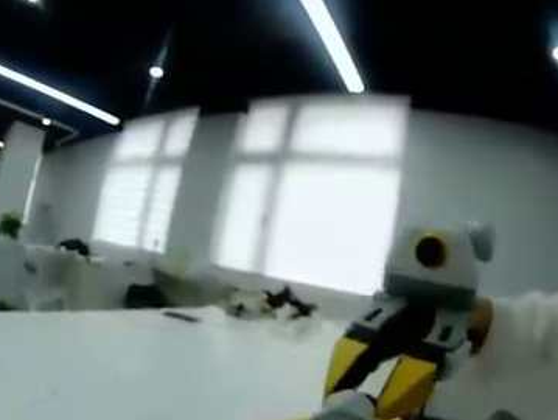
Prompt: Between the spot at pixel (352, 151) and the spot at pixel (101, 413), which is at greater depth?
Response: spot at pixel (352, 151)

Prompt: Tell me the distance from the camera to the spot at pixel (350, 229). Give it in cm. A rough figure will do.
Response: 264

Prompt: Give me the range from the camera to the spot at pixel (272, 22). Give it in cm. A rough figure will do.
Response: 256

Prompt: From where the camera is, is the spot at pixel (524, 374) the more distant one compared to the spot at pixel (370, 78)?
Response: no

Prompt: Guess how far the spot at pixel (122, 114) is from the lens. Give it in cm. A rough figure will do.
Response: 430

